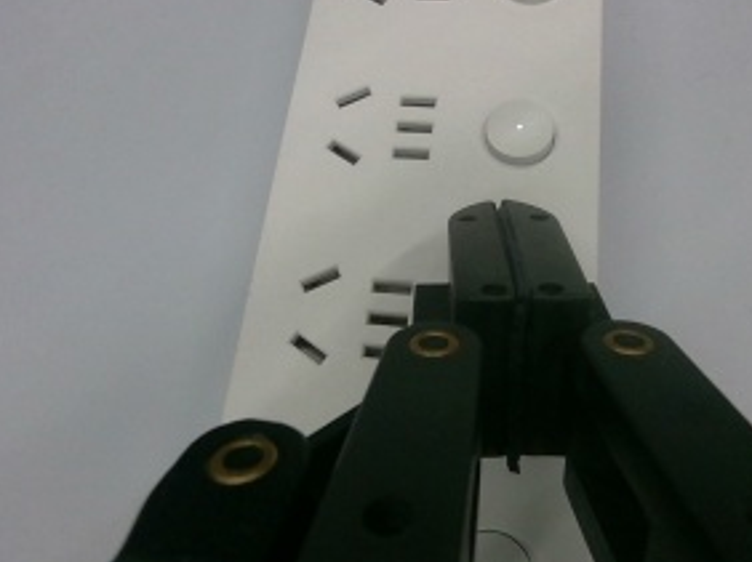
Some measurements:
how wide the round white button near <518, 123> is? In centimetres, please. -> 1.4 cm
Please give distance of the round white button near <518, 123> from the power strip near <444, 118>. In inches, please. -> 0.7 in
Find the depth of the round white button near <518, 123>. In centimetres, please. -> 12.4 cm
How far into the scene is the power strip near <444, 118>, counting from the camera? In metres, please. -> 0.128 m
